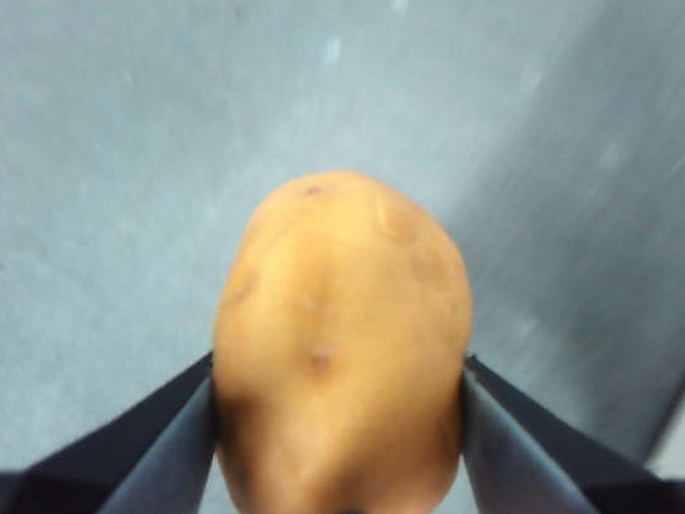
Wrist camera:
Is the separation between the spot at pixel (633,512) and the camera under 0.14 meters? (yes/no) Yes
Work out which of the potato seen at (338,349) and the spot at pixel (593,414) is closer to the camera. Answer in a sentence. Of the two, the potato seen at (338,349) and the spot at pixel (593,414), the one nearest the camera is the potato seen at (338,349).
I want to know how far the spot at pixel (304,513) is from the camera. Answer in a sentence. The range from the camera to the spot at pixel (304,513) is 0.095 meters.
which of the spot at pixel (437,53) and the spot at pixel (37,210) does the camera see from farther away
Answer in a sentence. Between the spot at pixel (437,53) and the spot at pixel (37,210), the more distant from the lens is the spot at pixel (437,53).
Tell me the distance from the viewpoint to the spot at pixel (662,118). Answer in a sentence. The z-distance from the camera to the spot at pixel (662,118) is 0.410 meters.
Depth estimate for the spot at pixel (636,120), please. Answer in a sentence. From the lens, the spot at pixel (636,120) is about 0.409 meters away.
